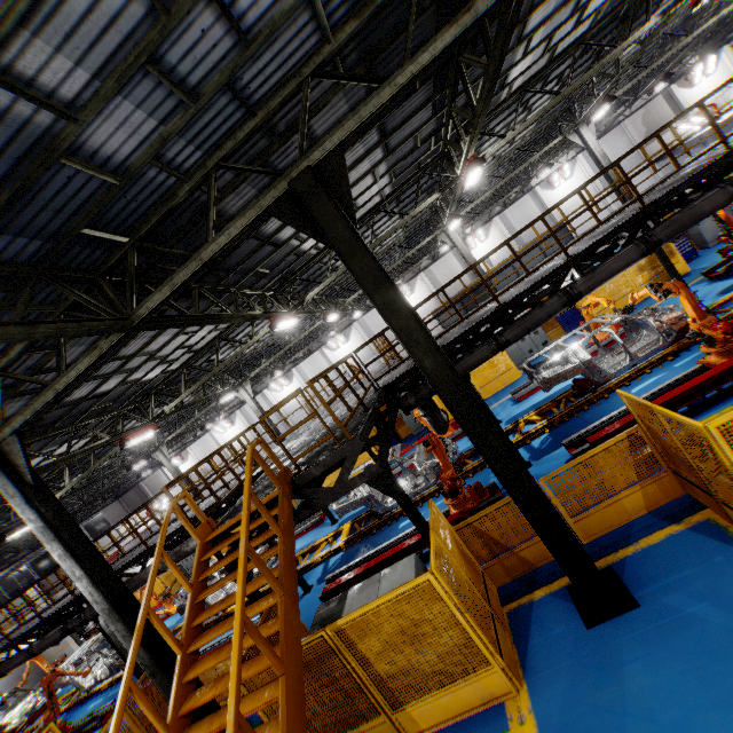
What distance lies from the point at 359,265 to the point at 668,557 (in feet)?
21.6

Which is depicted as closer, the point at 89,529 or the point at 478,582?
the point at 478,582

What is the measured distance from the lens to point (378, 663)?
19.0 ft

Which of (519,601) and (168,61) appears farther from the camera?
(519,601)

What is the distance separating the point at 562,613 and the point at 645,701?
160 cm

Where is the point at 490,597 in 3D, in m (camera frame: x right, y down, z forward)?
(2.28, 4.23, 6.71)

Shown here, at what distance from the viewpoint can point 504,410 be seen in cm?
1493

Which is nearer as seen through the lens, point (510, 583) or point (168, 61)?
point (168, 61)

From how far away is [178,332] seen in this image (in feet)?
37.2

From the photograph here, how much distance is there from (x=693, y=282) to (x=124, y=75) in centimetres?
1839

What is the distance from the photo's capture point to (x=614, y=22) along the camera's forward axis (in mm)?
11594

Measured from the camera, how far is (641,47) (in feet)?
41.1

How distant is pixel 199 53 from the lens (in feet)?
13.5

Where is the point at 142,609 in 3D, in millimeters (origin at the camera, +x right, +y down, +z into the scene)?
(-3427, 3725, 5609)

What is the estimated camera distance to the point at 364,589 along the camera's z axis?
6035 mm

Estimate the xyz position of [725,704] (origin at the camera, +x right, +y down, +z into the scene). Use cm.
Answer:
(389, 367, 397)

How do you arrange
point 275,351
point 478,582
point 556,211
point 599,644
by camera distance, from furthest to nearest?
point 556,211 → point 275,351 → point 478,582 → point 599,644

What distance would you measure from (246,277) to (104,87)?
23.2 ft

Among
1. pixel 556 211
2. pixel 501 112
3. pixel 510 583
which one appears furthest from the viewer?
pixel 556 211

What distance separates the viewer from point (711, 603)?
485cm

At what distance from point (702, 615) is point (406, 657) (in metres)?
4.09

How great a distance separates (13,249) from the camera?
4.82m

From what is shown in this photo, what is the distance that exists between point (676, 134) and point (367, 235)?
35.4ft
